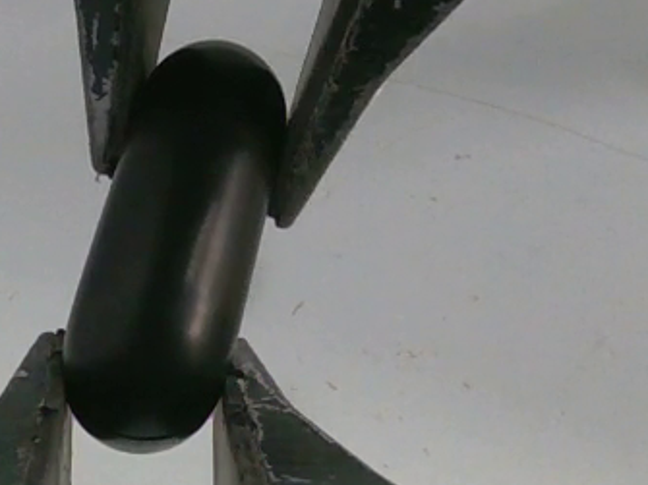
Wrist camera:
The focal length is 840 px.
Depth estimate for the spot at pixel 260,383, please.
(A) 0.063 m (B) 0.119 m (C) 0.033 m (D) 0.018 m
B
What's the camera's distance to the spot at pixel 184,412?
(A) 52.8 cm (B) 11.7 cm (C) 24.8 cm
B
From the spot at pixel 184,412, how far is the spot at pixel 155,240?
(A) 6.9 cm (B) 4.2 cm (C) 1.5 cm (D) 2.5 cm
D
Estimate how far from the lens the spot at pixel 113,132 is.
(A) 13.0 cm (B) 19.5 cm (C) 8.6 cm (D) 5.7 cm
A
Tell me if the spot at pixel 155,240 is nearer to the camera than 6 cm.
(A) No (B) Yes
A
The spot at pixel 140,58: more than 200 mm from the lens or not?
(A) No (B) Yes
A
